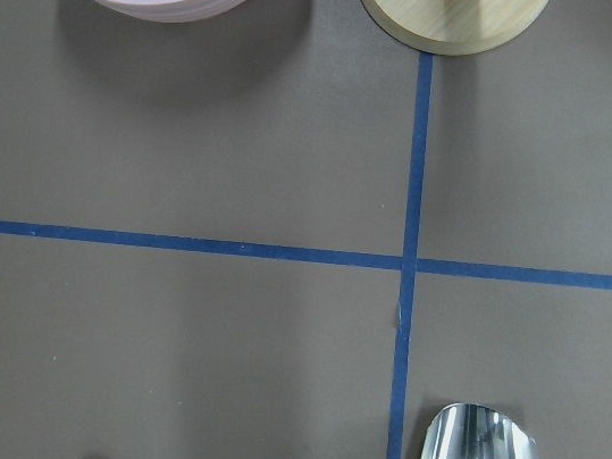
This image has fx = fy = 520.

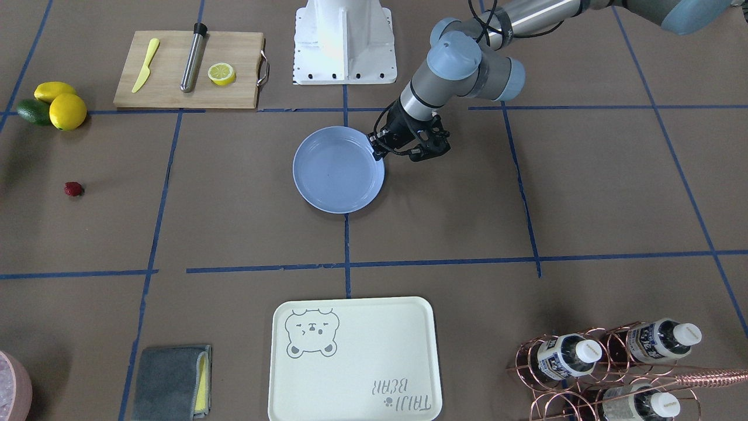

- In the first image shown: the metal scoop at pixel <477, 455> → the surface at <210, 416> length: 19 cm
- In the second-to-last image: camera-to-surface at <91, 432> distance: 39 cm
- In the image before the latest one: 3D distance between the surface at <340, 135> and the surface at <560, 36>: 18 cm
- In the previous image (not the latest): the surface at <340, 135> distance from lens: 40 cm
